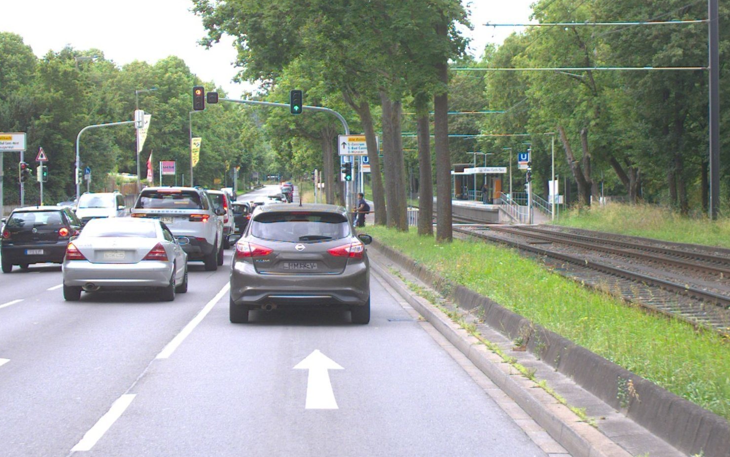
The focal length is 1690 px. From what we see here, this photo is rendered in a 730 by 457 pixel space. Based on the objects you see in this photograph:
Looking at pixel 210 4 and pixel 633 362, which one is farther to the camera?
pixel 210 4

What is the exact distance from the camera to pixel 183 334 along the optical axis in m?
19.9

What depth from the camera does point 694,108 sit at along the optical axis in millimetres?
65892

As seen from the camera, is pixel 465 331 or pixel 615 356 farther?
pixel 465 331

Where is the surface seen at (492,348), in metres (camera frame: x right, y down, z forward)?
(1.27, 1.18, 16.80)

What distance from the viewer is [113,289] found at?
25531 millimetres

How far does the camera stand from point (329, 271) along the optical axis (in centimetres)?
2022

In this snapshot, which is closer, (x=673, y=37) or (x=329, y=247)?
(x=329, y=247)

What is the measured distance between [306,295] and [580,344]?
5.79m

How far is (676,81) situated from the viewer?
63.9 meters

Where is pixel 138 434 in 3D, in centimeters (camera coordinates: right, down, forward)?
(-153, 138, 1138)

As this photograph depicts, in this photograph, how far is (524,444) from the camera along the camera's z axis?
1099 cm

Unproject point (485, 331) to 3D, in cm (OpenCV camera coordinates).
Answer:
(128, 109, 1811)

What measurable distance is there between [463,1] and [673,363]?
25.7 m

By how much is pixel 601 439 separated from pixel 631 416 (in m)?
0.81

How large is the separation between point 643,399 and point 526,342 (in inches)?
234

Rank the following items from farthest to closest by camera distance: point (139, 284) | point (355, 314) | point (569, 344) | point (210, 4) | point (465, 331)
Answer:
point (210, 4), point (139, 284), point (355, 314), point (465, 331), point (569, 344)

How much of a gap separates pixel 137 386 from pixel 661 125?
53804 mm

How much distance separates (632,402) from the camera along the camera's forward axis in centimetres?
1095

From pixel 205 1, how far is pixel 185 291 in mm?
20859

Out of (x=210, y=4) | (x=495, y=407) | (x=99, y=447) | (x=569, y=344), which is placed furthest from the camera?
(x=210, y=4)

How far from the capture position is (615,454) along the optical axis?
9793 mm

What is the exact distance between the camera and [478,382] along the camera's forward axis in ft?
48.6
